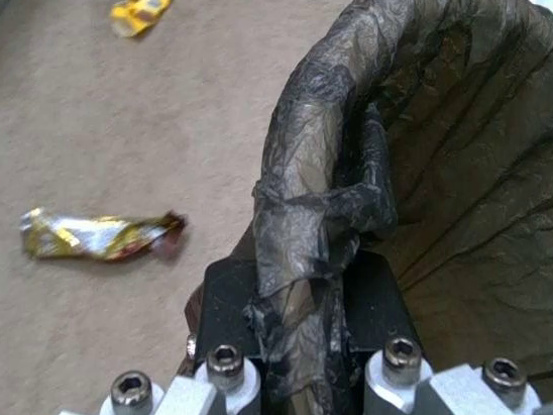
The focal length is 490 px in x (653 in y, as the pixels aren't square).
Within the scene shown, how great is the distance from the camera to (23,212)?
58.8cm

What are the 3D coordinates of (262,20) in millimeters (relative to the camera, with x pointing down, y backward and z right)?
(-243, -854, -24)

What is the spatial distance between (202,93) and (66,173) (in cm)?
21.9

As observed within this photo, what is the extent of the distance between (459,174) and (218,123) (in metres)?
0.54

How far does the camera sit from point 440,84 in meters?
0.17

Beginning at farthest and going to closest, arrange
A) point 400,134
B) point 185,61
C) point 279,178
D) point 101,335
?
1. point 185,61
2. point 101,335
3. point 400,134
4. point 279,178

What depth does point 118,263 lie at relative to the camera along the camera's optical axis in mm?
566

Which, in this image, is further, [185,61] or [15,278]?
[185,61]

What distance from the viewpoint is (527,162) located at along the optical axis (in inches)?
7.46

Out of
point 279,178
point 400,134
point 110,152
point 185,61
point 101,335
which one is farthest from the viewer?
point 185,61

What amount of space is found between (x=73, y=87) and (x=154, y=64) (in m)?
0.13

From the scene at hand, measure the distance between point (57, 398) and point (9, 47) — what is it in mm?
470

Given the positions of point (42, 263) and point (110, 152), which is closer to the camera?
point (42, 263)

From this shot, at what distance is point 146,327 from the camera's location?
53.0 centimetres

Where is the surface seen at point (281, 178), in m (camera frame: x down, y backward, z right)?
(-0.005, -0.119, 0.001)

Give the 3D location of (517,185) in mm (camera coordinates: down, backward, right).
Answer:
(-6, -194, 92)

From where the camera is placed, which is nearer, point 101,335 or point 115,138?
point 101,335

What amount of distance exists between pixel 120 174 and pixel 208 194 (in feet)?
0.39

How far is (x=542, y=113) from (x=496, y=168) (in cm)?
2.1

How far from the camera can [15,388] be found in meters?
0.48

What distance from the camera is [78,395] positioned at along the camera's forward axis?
482 mm

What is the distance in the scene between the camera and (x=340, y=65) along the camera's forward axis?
0.446 feet

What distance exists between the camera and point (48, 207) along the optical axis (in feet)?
1.96
